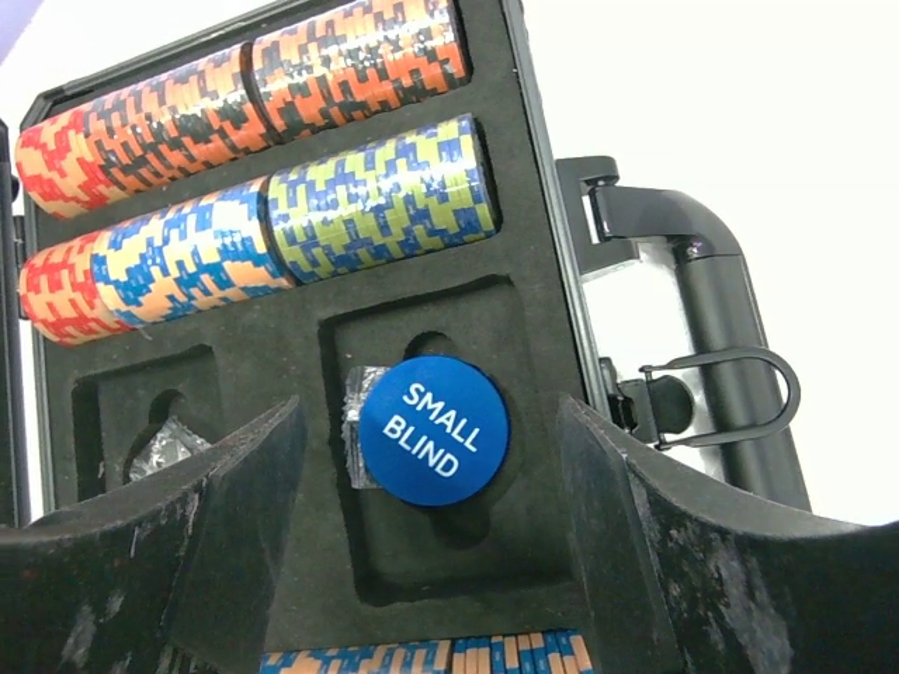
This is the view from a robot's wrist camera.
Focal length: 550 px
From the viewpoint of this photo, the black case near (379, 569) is 17.6 cm away.
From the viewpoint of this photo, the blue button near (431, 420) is 17.7 cm away.
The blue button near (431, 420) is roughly 4.8 cm across.
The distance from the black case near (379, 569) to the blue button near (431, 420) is 5.1 cm.
